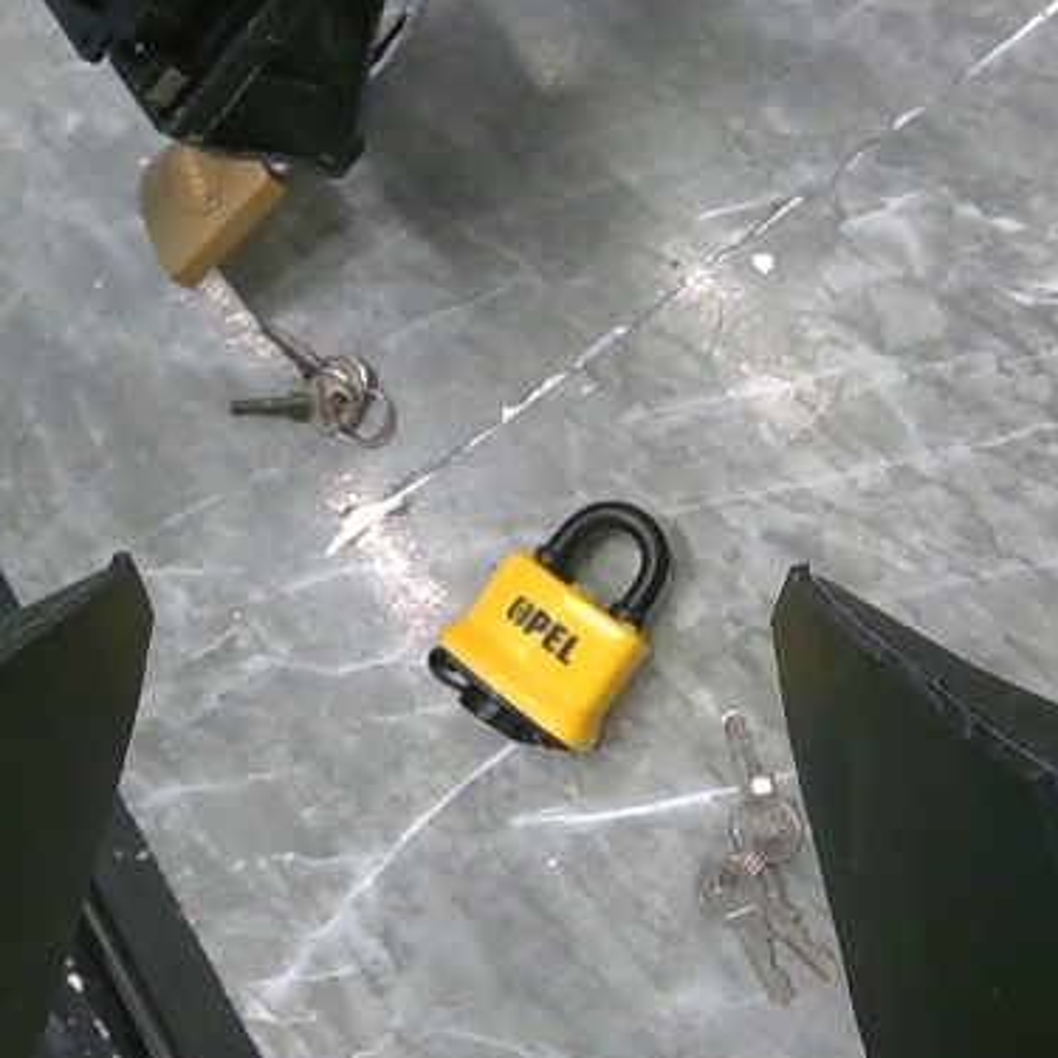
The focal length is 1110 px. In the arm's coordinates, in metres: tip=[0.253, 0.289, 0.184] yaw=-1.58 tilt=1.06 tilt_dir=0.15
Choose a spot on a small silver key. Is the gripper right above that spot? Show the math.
Small silver key: at (729, 892)
Where the gripper would land: (630, 622)
Error right in the image ≈ 0.021 m
Error up in the image ≈ -0.072 m
Image right, in the arm's axes = (cos(yaw), sin(yaw)) = (cos(-1.58), sin(-1.58)) = (-0.009, -1.000)
Image up, in the arm's axes = (-sin(yaw), cos(yaw)) = (1.000, -0.009)
Move = error right × image right + error up × image up = 0.021 × (-0.009, -1.000) + (-0.072) × (1.000, -0.009) = (-0.072, -0.020) m
Goal = tip + move = (0.253, 0.289) + (-0.072, -0.020) = (0.181, 0.269) m
Length of the move = √((-0.072)² + (-0.020)²) = 0.075 m
Lined up (within 0.02 m)? 0.075 ≥ 0.02, so no
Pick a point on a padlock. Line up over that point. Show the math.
Padlock: at (540, 658)
Where the gripper would land: (630, 622)
Error right in the image ≈ -0.023 m
Error up in the image ≈ -0.009 m
Image right, in the arm's axes = (cos(yaw), sin(yaw)) = (cos(-1.58), sin(-1.58)) = (-0.009, -1.000)
Image up, in the arm's axes = (-sin(yaw), cos(yaw)) = (1.000, -0.009)
Move = error right × image right + error up × image up = -0.023 × (-0.009, -1.000) + (-0.009) × (1.000, -0.009) = (-0.009, 0.023) m
Goal = tip + move = (0.253, 0.289) + (-0.009, 0.023) = (0.244, 0.312) m
Length of the move = √((-0.009)² + 0.023²) = 0.025 m
Lined up already (within 0.02 m)? 0.025 ≥ 0.02, so no
